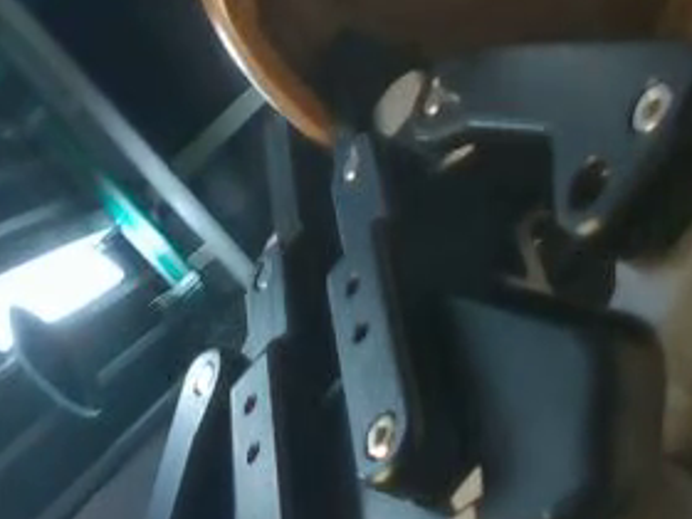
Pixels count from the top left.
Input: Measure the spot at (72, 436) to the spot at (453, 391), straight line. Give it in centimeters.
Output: 351.5 centimeters
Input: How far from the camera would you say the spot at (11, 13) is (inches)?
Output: 163.7 inches
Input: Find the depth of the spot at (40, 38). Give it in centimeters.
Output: 416.2 centimeters
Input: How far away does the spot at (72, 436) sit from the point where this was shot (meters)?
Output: 3.573 meters
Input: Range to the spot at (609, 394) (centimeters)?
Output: 13.3 centimeters
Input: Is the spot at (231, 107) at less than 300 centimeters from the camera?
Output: No
